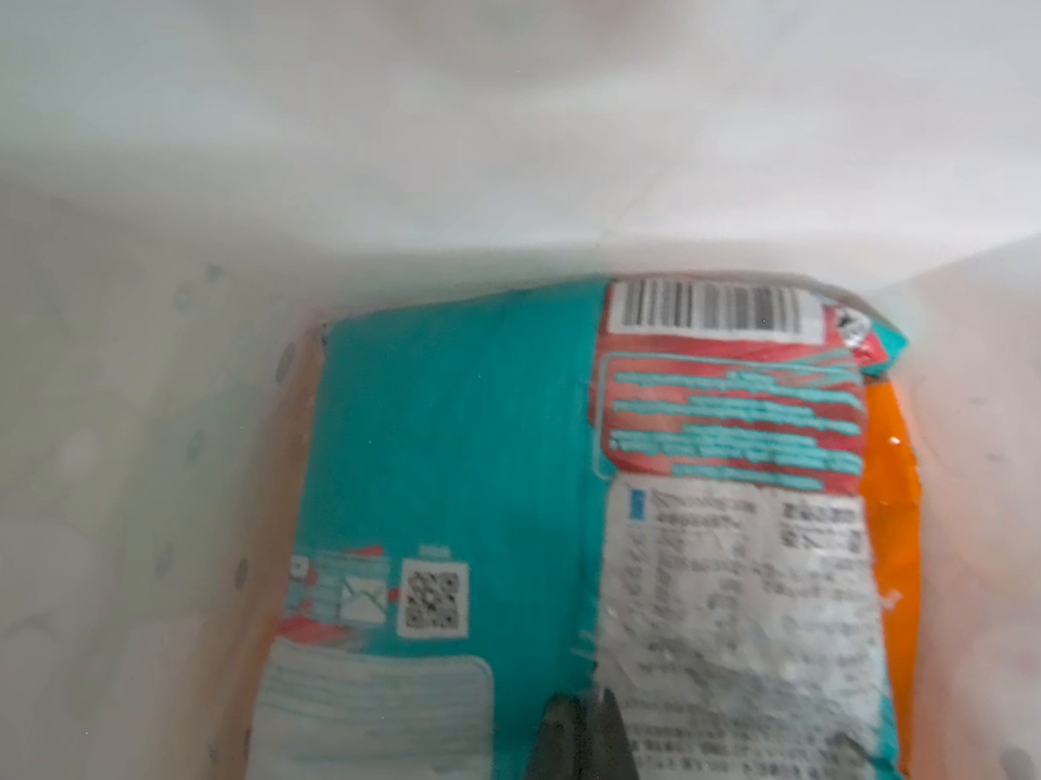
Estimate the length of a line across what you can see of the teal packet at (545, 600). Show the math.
Actual span ≈ 10.0 cm
Opposite edges: (286, 600), (877, 600)
Span in the image = 877 - 286 = 591 px
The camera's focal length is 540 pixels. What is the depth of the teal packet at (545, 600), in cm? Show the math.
Distance from the camera = focal length × actual span / span in the image = 540 × 10.0 / 591 = 9.1 cm
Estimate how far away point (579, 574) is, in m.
0.09
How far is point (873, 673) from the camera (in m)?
0.09
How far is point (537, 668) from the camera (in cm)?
8.8
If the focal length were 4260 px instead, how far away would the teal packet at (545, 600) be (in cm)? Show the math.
Distance from the camera = focal length × actual span / span in the image = 4260 × 10.0 / 591 = 72.1 cm
